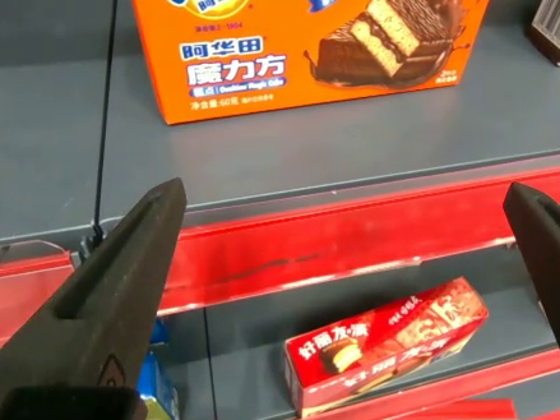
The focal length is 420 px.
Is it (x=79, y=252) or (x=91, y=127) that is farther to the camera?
(x=91, y=127)

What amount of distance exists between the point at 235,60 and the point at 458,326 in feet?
1.333

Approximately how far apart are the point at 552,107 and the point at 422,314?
30.4 cm

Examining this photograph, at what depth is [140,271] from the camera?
92mm

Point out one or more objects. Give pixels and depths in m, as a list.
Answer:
- orange box [308, 41]: 0.211 m
- red box [390, 341]: 0.463 m

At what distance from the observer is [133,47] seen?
0.280m

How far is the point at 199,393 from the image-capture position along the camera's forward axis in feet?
1.765

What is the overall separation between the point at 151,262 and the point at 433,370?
0.541m

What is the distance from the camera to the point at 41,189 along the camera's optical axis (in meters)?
0.207

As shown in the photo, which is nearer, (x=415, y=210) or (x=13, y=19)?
(x=415, y=210)

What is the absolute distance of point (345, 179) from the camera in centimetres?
20.8

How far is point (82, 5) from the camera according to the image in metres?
0.311

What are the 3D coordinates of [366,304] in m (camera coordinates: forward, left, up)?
(0.596, -0.125, -0.136)

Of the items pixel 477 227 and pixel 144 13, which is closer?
pixel 144 13

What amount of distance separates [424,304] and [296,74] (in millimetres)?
361

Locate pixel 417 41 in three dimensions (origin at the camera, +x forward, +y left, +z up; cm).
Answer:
(22.4, -7.6, 9.3)

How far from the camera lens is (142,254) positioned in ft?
0.305

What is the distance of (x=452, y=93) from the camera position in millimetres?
249
